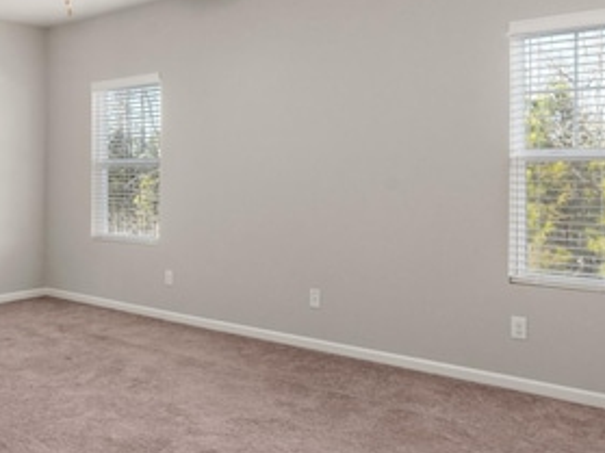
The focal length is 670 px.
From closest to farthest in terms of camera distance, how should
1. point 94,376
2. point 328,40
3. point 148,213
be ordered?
point 94,376 → point 328,40 → point 148,213

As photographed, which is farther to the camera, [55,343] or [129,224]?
[129,224]

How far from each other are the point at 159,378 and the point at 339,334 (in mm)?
1328

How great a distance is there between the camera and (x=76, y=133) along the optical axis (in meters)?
6.01

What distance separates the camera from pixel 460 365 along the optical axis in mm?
4309

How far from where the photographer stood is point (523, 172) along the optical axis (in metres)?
4.10

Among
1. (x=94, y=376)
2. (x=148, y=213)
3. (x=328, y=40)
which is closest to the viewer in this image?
(x=94, y=376)

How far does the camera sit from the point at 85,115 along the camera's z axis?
234 inches

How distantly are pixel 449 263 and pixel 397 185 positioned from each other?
1.85 ft

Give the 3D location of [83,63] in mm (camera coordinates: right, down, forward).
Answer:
(-2047, -1526, 5907)

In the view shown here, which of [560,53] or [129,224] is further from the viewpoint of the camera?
[129,224]

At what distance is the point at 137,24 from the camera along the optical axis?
5531mm

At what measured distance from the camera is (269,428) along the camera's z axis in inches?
130

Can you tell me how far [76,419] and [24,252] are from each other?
132 inches

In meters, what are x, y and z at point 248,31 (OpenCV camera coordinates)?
(-0.41, -1.47, 4.96)

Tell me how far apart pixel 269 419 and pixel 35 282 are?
3.74 metres

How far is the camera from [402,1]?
435cm

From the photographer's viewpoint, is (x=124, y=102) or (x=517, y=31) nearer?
(x=517, y=31)

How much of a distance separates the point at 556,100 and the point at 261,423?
2.35 m

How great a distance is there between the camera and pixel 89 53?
5861mm

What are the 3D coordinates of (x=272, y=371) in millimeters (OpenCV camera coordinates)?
(-214, 887, 4250)

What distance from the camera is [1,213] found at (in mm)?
5834

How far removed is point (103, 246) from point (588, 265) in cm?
379
